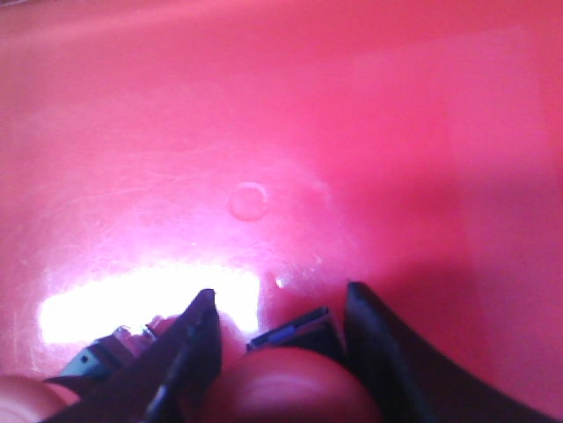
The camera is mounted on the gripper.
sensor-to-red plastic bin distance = 16.8 cm.
